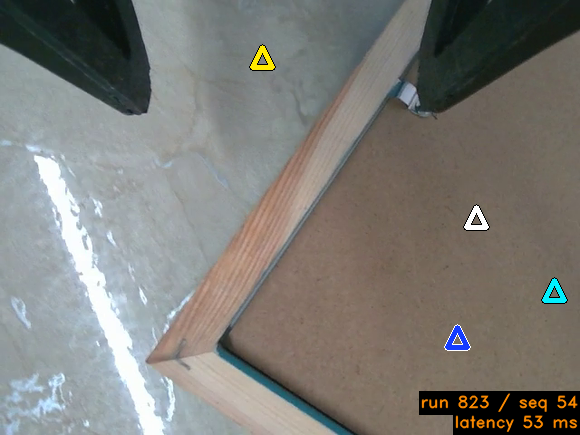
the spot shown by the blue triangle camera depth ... 0.143 m
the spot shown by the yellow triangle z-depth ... 0.139 m
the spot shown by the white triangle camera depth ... 0.146 m
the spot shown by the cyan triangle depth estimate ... 0.149 m
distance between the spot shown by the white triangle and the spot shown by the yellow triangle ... 0.109 m
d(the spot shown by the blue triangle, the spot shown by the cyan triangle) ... 0.048 m
